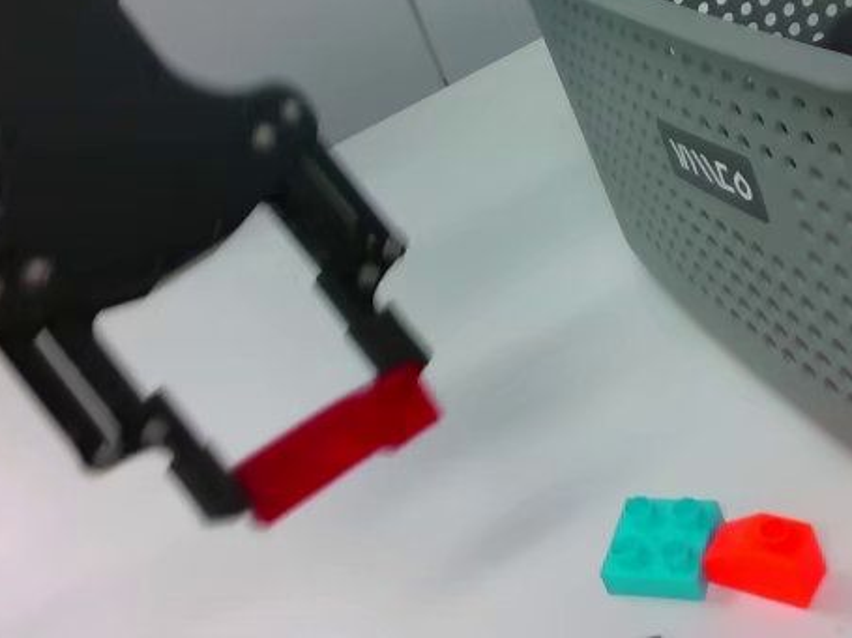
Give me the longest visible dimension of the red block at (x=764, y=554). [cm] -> 3.2cm
